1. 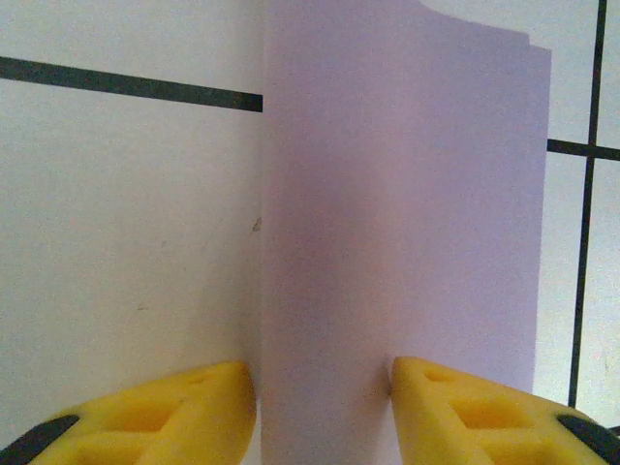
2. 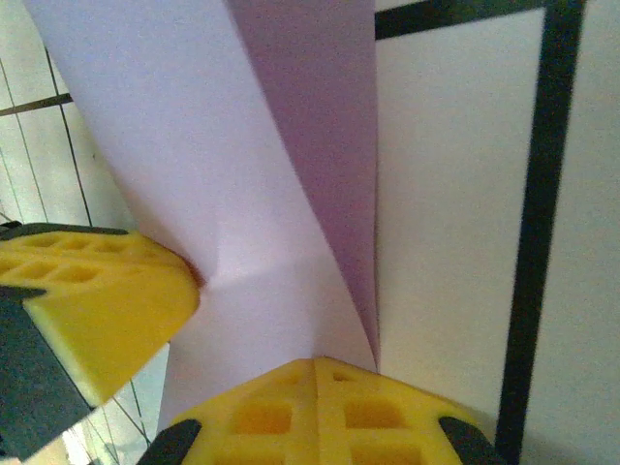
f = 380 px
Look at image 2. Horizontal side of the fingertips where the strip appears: right
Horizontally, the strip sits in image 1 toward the left.
